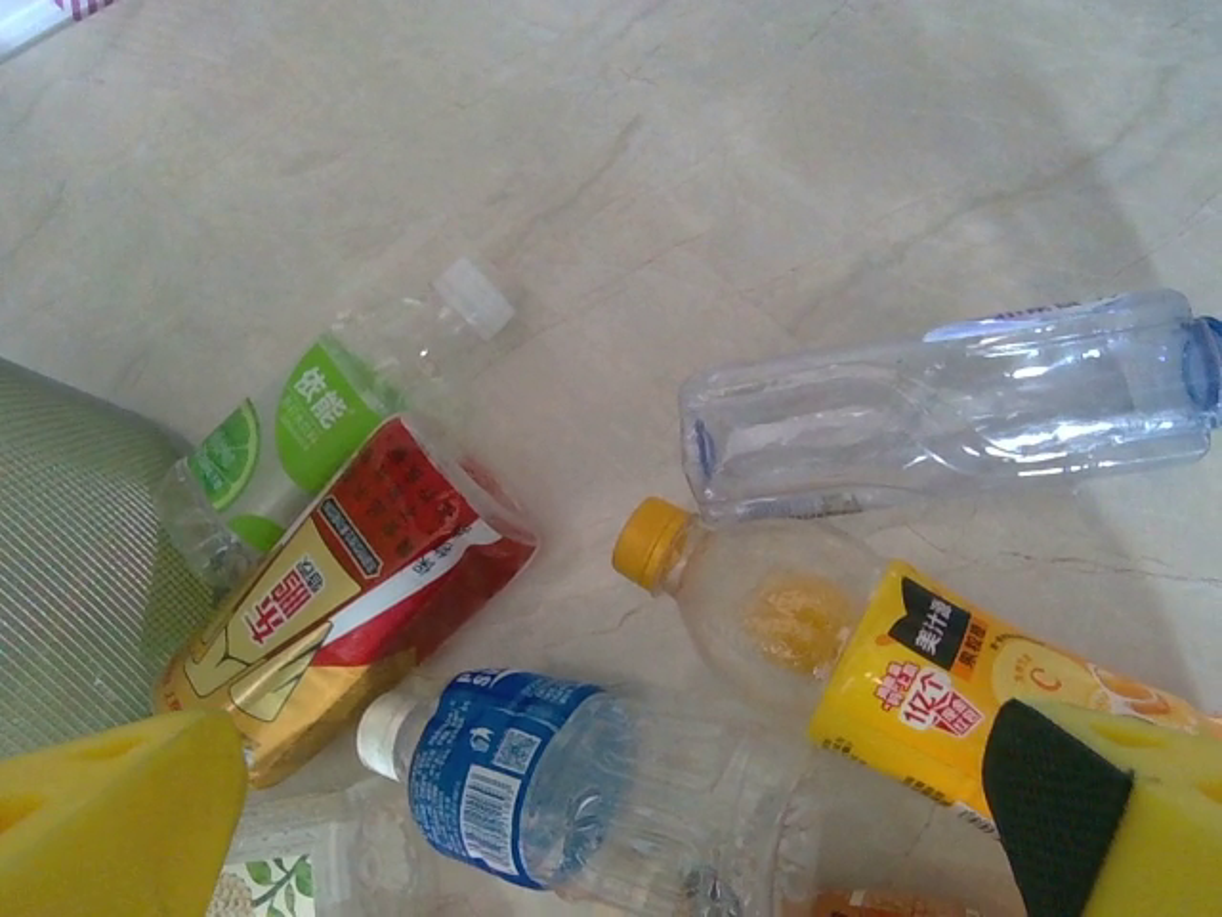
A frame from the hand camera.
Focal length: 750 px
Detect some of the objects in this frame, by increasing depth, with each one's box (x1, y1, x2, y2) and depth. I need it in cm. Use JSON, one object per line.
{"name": "orange juice bottle", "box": [613, 499, 1222, 829], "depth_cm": 20.5}
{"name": "plastic bottle with blue label", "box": [357, 669, 817, 917], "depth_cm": 21.2}
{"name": "plastic bottle with blue label", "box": [680, 290, 1222, 522], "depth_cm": 22.2}
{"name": "red and gold snack package", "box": [155, 416, 537, 787], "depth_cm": 24.9}
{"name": "clear plastic container", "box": [206, 778, 508, 917], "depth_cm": 25.1}
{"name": "metal mesh basket", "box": [0, 359, 212, 757], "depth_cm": 27.0}
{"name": "plastic bottle with green label", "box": [158, 258, 514, 590], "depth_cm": 28.5}

